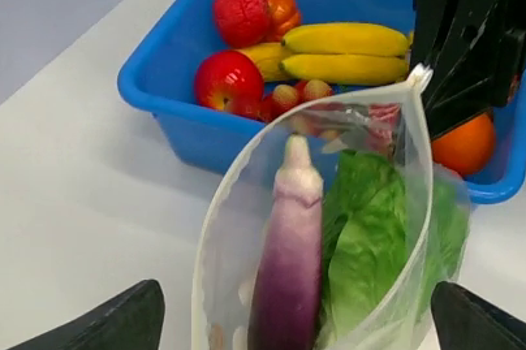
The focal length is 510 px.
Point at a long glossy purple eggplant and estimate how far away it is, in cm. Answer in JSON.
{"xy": [287, 267], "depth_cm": 29.6}
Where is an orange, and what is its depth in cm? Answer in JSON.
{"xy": [462, 147], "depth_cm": 50.9}
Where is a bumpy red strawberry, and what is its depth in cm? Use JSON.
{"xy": [242, 13], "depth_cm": 57.6}
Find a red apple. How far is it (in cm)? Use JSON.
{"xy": [225, 78], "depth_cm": 56.5}
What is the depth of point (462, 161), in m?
0.516
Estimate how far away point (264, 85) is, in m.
0.659
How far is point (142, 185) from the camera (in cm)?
57.8
